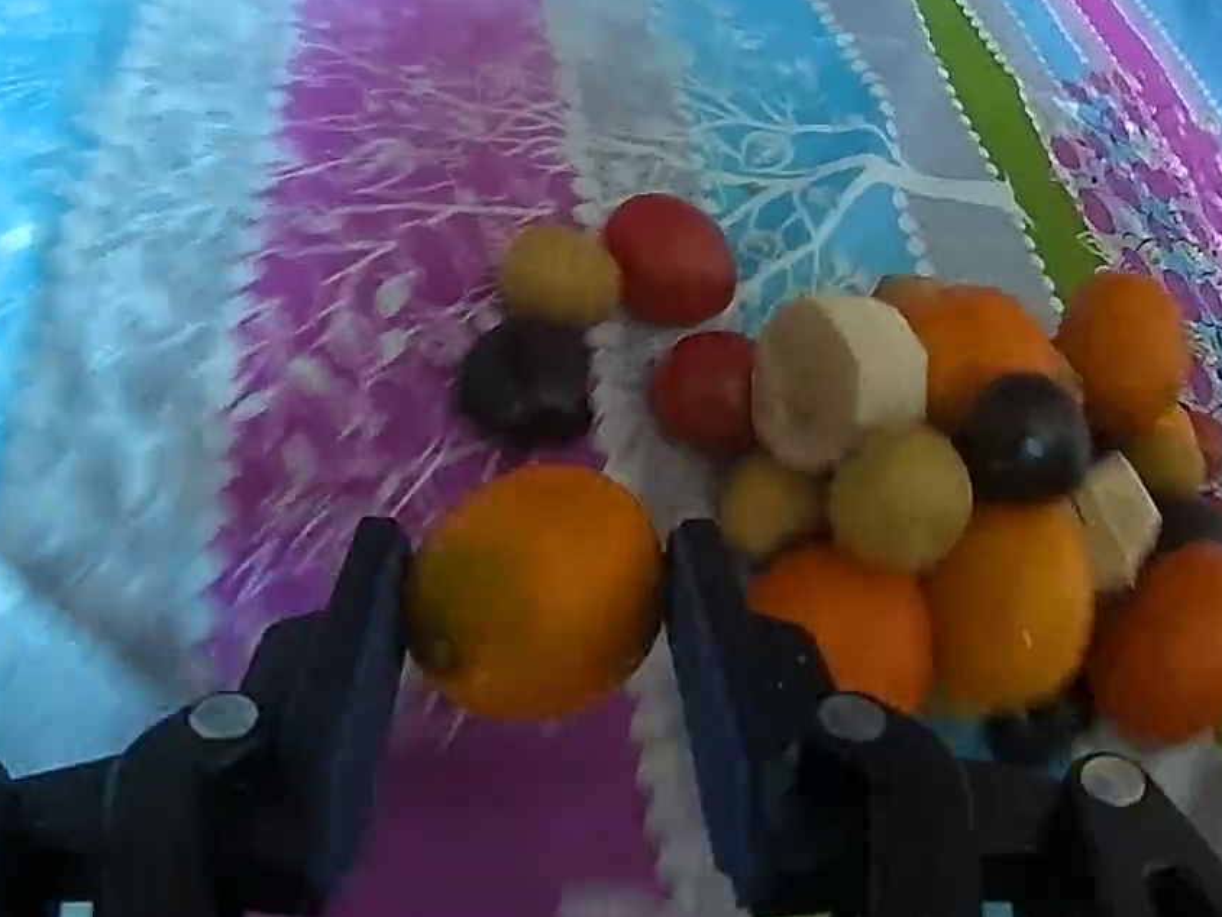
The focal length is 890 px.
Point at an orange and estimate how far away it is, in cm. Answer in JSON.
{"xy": [534, 590], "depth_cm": 10.1}
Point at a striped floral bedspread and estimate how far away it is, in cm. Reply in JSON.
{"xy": [164, 151], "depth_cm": 16.2}
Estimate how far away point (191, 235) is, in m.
0.154
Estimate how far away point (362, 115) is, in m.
0.185
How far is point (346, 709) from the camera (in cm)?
7.9
